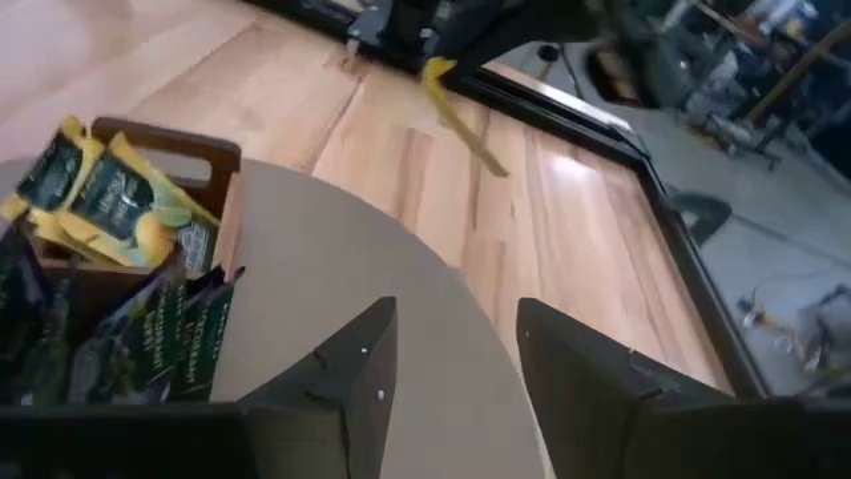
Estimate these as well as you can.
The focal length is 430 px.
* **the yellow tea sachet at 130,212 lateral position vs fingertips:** Left 15 cm
